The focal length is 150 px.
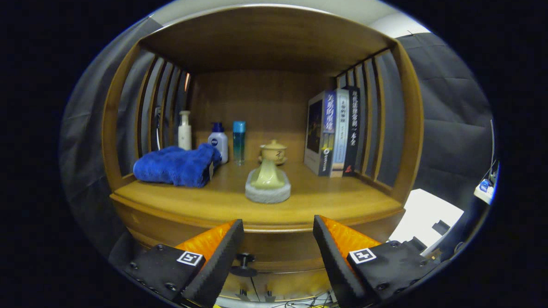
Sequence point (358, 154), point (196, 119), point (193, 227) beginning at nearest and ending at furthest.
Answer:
point (193, 227) < point (358, 154) < point (196, 119)

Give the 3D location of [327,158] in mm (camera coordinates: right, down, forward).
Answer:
(131, 12, 358)

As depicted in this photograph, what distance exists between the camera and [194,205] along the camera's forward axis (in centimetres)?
19.7

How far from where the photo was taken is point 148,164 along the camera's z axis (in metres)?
0.223

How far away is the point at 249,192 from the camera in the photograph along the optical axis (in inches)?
9.03

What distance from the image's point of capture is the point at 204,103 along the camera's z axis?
0.486 metres

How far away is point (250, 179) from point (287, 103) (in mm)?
359

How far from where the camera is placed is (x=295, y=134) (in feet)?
1.703

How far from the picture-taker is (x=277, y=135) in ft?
1.699

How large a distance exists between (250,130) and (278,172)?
0.962ft

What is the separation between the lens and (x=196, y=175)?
247 mm

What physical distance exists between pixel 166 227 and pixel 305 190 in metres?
0.258

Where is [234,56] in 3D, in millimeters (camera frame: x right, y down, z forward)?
(-119, -335, 349)

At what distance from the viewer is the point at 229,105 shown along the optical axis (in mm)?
493

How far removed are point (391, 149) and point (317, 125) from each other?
208 millimetres

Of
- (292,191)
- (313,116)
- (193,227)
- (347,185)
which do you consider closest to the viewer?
(193,227)

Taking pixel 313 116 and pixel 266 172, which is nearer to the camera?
pixel 266 172

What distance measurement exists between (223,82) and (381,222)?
0.629m

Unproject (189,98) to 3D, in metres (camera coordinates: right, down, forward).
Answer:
(-0.315, -0.240, 0.469)

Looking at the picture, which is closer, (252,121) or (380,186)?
(380,186)

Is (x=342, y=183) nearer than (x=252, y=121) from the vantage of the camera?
Yes

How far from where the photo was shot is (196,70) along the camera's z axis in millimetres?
419

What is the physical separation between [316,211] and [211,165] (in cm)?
24.8
